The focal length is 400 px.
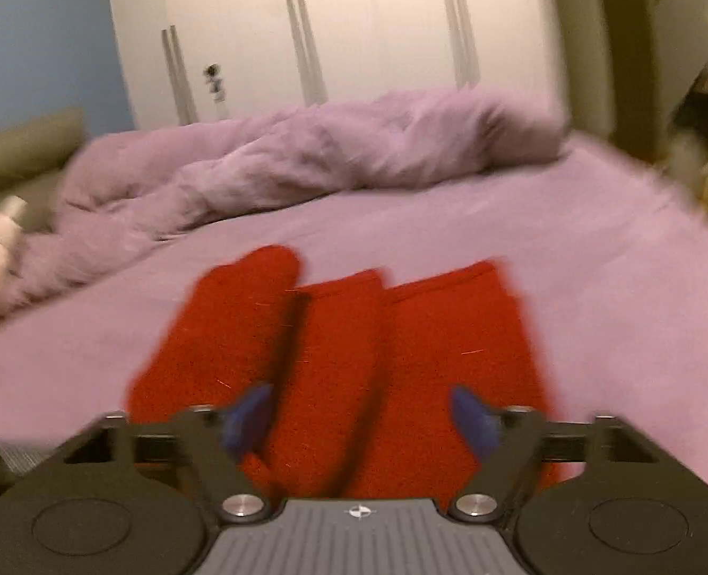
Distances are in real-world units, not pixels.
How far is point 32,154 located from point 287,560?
1.881 m

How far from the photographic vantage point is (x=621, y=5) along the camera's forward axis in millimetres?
2022

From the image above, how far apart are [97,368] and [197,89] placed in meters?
2.092

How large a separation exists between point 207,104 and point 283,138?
5.146ft

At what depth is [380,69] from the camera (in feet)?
5.908

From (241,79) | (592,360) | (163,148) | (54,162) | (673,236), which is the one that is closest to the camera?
(592,360)

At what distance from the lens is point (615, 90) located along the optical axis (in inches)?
103.94

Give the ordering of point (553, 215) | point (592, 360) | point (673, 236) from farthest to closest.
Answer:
point (553, 215) > point (673, 236) > point (592, 360)

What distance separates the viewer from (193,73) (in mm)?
1930

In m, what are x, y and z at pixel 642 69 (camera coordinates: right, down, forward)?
(2.225, -1.711, 2.089)

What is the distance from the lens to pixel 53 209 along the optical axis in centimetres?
112.6

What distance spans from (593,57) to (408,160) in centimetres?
340.5

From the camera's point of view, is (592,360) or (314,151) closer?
(592,360)

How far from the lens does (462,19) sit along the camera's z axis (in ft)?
5.189

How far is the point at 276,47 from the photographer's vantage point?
1.812m

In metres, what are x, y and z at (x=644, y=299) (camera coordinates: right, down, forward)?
(0.279, 0.010, 0.306)

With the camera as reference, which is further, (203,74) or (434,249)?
(203,74)

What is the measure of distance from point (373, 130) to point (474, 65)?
1329mm

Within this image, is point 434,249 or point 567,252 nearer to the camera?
point 567,252

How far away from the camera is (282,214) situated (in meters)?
0.810

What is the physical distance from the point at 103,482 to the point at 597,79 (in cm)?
407.3

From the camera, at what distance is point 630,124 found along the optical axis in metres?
2.556

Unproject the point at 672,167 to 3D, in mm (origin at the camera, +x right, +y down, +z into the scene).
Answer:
(1762, -681, 1589)
